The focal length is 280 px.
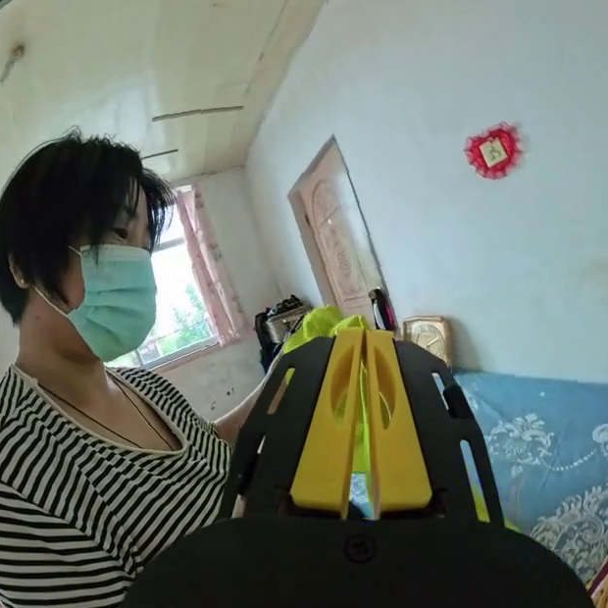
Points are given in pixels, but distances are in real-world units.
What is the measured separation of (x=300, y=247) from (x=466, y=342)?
201.1 centimetres

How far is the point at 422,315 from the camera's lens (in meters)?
1.60

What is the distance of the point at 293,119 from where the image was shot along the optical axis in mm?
2290

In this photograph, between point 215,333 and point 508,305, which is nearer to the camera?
point 508,305

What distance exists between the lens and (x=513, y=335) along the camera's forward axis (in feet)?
3.52

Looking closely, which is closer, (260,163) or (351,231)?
(351,231)

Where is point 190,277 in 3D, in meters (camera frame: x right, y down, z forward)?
(-1.560, -0.387, 3.688)

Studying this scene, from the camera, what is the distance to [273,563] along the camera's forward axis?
38 mm

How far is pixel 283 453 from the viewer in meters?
0.07

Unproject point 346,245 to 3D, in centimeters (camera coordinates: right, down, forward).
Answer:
(34.3, -49.1, 226.0)

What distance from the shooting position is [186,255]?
3678 mm

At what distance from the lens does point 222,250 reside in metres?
3.69

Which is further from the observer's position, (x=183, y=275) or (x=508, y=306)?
(x=183, y=275)

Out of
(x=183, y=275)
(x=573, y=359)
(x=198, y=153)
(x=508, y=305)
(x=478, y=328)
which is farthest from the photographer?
(x=183, y=275)

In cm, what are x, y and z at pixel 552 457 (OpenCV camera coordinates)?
(77.1, 47.8, 53.6)

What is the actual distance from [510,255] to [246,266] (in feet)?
10.71

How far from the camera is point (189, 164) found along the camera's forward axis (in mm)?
3253

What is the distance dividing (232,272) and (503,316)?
10.787 feet

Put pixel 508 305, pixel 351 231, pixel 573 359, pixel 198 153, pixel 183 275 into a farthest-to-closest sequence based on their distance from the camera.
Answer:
1. pixel 183 275
2. pixel 198 153
3. pixel 351 231
4. pixel 508 305
5. pixel 573 359

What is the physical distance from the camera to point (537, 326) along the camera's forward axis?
0.94 m

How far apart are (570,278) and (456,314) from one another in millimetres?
685

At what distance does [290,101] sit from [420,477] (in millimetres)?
2914

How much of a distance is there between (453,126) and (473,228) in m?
0.52
